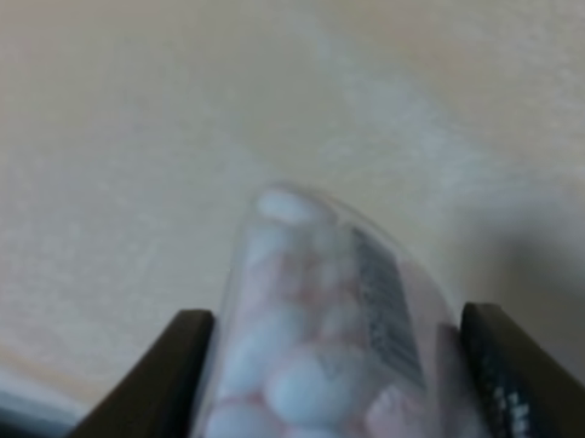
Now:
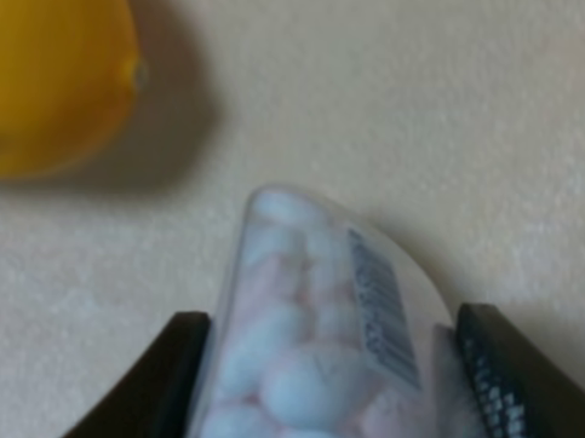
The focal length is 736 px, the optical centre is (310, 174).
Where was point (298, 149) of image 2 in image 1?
out of view
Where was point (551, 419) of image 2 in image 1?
on the gripper
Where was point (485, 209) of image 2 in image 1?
out of view
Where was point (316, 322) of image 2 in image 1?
moved
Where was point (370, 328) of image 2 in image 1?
moved
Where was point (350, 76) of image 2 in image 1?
out of view
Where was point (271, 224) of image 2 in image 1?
moved
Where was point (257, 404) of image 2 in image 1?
moved
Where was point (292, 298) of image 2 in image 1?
moved
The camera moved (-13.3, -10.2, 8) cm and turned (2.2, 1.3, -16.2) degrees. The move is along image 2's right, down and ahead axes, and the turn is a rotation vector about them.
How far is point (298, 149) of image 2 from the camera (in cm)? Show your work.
In image 1: out of view, so can't triangulate
Estimated depth ≈ 15.1 cm
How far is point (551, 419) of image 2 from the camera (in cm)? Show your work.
In image 1: it moves with the camera, so can't triangulate
Estimated depth ≈ 8.2 cm
